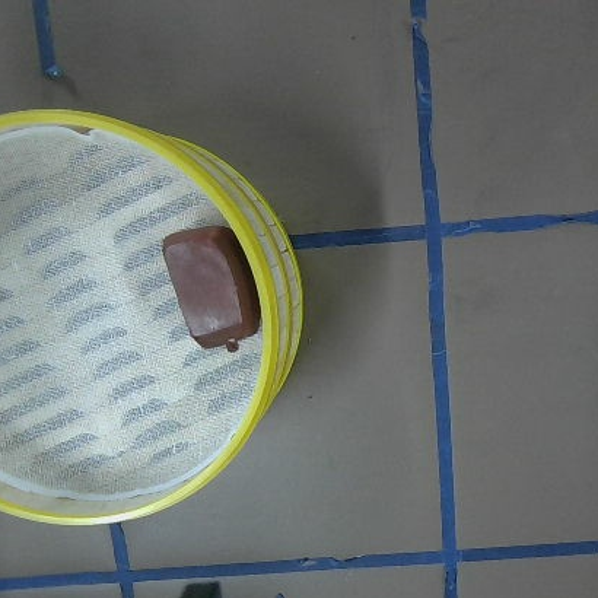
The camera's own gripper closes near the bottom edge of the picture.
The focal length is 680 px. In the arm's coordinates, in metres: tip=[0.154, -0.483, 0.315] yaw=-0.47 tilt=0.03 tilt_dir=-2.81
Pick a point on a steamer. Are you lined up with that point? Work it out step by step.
Steamer: pixel (277, 314)
Where the gripper would land: (399, 373)
Error right in the image: about -0.067 m
Error up in the image: about 0.051 m
Image right, in the arm's axes = (cos(yaw), sin(yaw)) = (cos(-0.47), sin(-0.47)) = (0.892, -0.453)
Image up, in the arm's axes = (-sin(yaw), cos(yaw)) = (0.453, 0.892)
Move = error right * image right + error up * image up = -0.067 * (0.892, -0.453) + 0.051 * (0.453, 0.892) = (-0.037, 0.076) m
Goal = tip + move = (0.154, -0.483) + (-0.037, 0.076) = (0.117, -0.407) m
Distance to move = sqrt((-0.037)^2 + 0.076^2) = 0.085 m
Lined up (within 0.02 m)? 0.085 >= 0.02, so no
